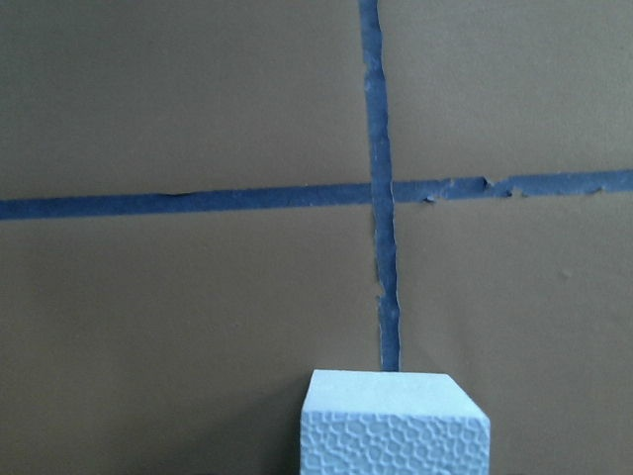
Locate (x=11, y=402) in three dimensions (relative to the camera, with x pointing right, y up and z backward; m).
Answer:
(-0.141, -0.076, -0.209)

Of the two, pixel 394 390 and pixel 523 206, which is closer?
pixel 394 390

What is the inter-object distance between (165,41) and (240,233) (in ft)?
0.329

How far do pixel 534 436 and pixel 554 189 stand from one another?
110 mm

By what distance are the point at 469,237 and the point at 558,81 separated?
84 mm

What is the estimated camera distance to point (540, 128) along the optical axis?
21.0cm

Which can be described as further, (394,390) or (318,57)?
(318,57)

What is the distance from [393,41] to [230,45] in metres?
0.077

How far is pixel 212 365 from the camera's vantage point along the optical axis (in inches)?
8.15

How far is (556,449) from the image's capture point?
19.9 cm

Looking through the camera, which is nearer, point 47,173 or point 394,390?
point 394,390

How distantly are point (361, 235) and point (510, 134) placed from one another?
0.083 metres

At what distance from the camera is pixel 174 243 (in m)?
0.212

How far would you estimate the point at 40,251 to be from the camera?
0.214m

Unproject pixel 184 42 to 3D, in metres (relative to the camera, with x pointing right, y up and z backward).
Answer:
(-0.064, 0.093, -0.220)

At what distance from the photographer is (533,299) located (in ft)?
0.669

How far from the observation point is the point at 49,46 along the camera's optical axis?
22.2cm

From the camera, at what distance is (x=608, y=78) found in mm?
211

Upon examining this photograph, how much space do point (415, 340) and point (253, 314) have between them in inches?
2.91

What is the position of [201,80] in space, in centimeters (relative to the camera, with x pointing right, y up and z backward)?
(-5.5, 7.4, -21.8)

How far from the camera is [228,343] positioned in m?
0.208
